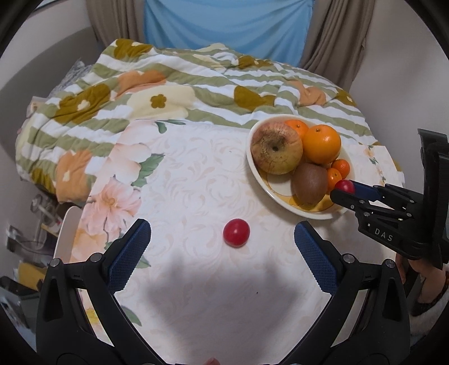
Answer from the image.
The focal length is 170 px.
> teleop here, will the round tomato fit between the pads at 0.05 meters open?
yes
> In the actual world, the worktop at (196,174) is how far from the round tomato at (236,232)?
0.11 meters
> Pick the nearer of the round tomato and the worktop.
the round tomato
